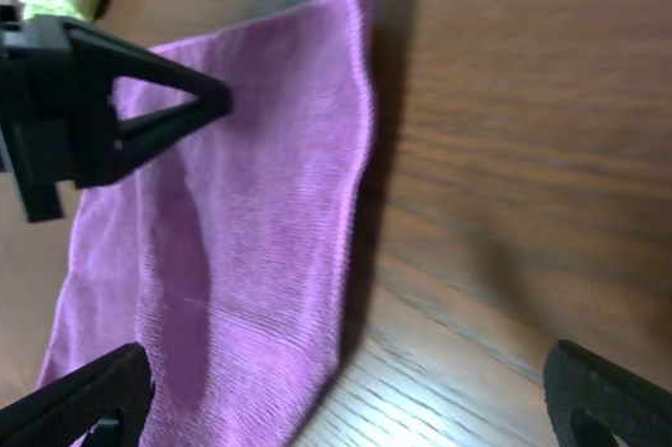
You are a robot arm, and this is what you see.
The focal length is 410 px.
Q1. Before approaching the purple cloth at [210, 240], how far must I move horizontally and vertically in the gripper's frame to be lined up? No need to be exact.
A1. 76 mm to the left, then 33 mm down

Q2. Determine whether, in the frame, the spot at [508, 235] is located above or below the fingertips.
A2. above

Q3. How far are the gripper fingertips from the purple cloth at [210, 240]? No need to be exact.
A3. 159 mm

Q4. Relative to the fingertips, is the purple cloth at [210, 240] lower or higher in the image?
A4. higher

